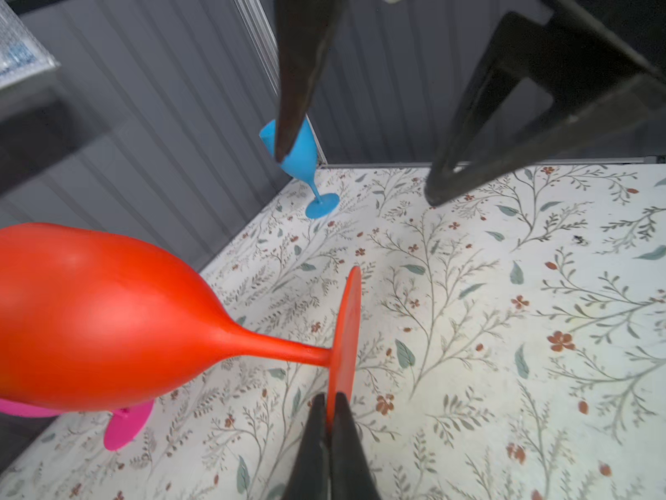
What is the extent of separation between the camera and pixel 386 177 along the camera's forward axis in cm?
54.2

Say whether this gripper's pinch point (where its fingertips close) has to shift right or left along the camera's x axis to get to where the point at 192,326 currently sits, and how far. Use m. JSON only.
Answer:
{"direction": "left", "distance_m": 0.057}

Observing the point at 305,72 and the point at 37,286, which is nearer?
the point at 305,72

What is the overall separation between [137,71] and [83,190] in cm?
21.1

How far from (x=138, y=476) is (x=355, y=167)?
0.581 m

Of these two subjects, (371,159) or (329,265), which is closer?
(329,265)

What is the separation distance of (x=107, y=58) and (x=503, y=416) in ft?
2.264

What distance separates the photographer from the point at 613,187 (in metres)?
0.332

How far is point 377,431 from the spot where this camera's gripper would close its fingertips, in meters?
0.196

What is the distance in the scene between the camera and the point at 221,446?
0.993 feet

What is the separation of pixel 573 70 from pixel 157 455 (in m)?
0.464

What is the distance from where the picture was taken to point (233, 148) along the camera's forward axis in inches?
24.89

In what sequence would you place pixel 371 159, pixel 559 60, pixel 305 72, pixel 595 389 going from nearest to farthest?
1. pixel 305 72
2. pixel 559 60
3. pixel 595 389
4. pixel 371 159

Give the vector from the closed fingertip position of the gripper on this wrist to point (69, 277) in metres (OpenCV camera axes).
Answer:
(-0.103, -0.041, 0.016)

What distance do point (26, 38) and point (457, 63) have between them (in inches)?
22.23

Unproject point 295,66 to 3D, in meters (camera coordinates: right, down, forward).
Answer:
(-0.010, -0.046, 0.075)

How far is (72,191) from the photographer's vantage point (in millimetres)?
444

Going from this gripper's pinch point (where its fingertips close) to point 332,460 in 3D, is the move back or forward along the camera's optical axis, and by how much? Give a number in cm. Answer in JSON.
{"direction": "back", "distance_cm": 2.6}

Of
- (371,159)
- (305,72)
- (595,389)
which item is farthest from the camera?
(371,159)

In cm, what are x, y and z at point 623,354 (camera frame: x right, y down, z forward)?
(23.1, 7.8, 22.6)

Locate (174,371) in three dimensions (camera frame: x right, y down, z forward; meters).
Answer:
(-0.066, 0.047, 0.114)

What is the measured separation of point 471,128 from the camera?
131 millimetres

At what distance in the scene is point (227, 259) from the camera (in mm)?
567

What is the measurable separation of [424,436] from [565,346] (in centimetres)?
14.1

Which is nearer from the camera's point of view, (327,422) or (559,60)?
(327,422)

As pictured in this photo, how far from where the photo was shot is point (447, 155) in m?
0.137

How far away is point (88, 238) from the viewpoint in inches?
5.03
